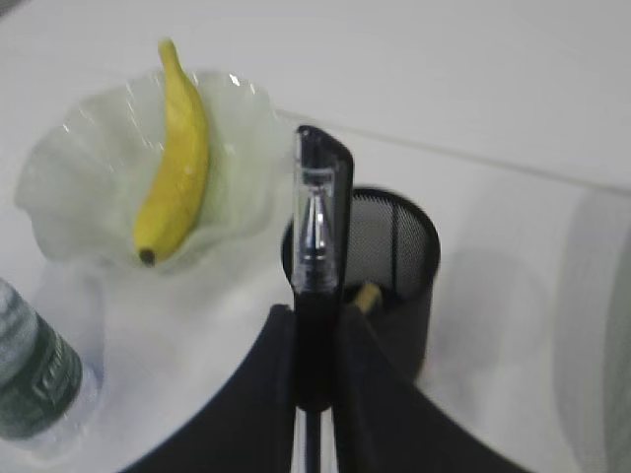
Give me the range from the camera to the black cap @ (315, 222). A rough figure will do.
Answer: 11 centimeters
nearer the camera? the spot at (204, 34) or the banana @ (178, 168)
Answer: the banana @ (178, 168)
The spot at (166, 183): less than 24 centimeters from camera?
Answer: no
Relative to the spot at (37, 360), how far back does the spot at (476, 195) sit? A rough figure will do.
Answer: 13 centimeters
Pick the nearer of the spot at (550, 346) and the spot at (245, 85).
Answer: the spot at (550, 346)
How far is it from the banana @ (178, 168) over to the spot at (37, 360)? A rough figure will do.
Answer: 19 centimeters
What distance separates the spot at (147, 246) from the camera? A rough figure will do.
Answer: 34 centimeters
